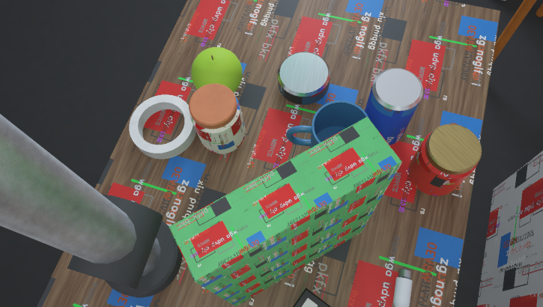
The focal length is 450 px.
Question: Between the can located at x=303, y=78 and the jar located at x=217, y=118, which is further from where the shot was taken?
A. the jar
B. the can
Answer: B. the can

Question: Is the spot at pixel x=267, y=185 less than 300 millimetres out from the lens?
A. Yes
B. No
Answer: B. No

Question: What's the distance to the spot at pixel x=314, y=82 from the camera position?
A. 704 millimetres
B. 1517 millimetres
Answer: A. 704 millimetres

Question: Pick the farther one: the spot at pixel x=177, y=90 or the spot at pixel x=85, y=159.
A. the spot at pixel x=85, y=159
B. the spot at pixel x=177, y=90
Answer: A. the spot at pixel x=85, y=159

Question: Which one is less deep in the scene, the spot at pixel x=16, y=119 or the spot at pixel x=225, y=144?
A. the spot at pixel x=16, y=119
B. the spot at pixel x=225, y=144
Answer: B. the spot at pixel x=225, y=144

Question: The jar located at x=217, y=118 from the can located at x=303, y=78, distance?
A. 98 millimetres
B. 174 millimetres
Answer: B. 174 millimetres

